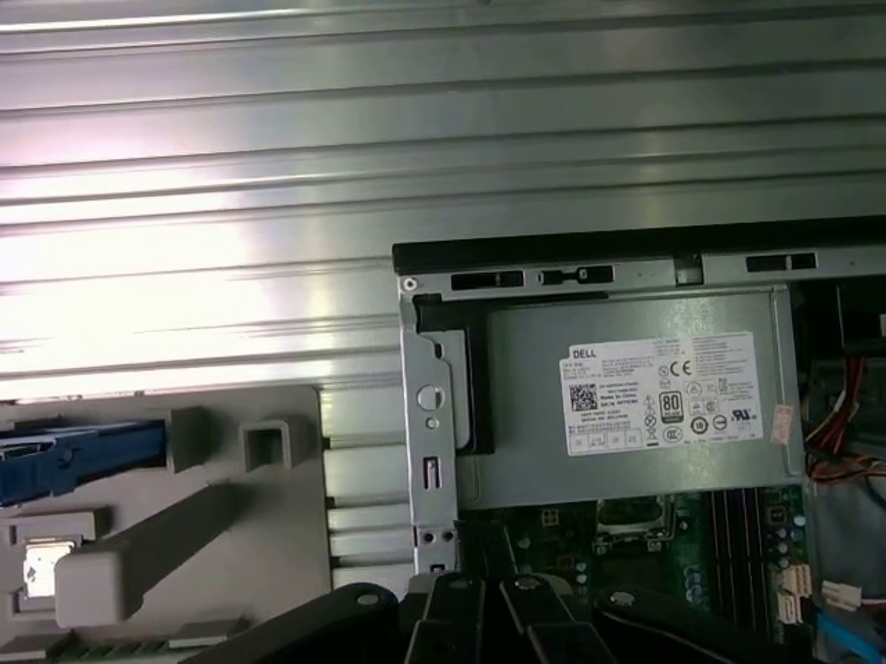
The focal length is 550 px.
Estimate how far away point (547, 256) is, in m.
0.203
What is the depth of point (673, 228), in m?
0.203
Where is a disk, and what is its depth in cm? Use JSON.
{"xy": [67, 459], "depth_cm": 23.7}
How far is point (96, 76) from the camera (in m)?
0.373
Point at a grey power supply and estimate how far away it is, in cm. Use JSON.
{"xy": [636, 403], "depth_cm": 21.2}
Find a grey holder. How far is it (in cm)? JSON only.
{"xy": [180, 526], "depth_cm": 28.7}
